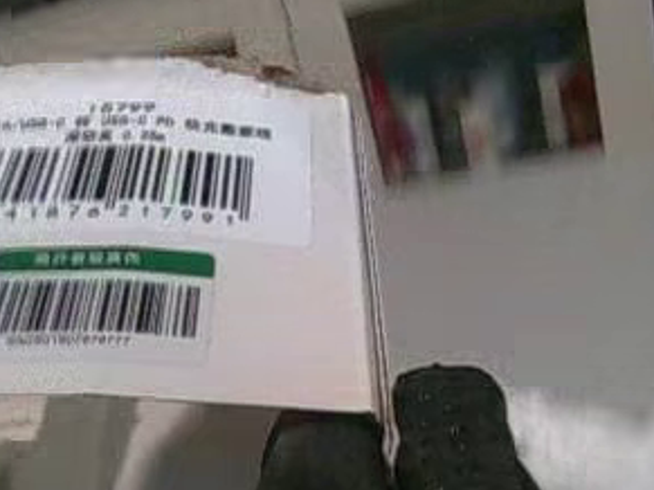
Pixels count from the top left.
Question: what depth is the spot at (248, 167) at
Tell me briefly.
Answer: Close to 12.5 cm.

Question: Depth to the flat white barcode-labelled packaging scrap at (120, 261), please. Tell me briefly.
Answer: Somewhere near 10.8 cm.

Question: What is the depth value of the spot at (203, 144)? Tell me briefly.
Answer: Roughly 12.6 cm from the viewpoint.

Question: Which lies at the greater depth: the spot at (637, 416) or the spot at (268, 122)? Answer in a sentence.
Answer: That would be the spot at (637, 416).

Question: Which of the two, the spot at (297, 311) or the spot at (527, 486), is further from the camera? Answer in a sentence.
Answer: The spot at (297, 311) is more distant.

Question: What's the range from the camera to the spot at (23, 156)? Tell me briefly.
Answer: 12.1 cm or so.

